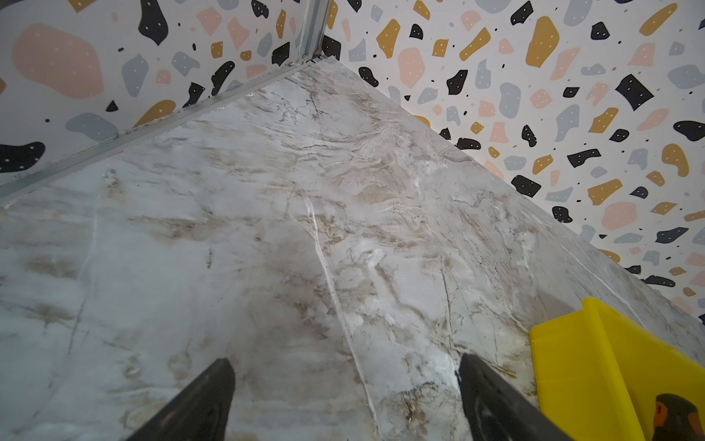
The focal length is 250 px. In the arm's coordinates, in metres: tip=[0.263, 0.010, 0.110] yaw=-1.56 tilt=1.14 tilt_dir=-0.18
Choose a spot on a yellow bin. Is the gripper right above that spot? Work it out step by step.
Yellow bin: pixel (603, 365)
Going straight down, the gripper lands at: (289, 399)
Offset right in the picture ≈ 0.252 m
Offset up in the picture ≈ 0.023 m
Picture right, in the arm's axes = (cos(yaw), sin(yaw)) = (cos(-1.56), sin(-1.56)) = (0.011, -1.000)
Picture up, in the arm's axes = (-sin(yaw), cos(yaw)) = (1.000, 0.011)
Move = offset right × picture right + offset up × picture up = 0.252 × (0.011, -1.000) + 0.023 × (1.000, 0.011) = (0.026, -0.252) m
New position = tip + move = (0.263, 0.010) + (0.026, -0.252) = (0.289, -0.242) m
Distance to move = √(0.026² + (-0.252)²) = 0.253 m
Lined up (within 0.02 m)? 0.253 ≥ 0.02, so no
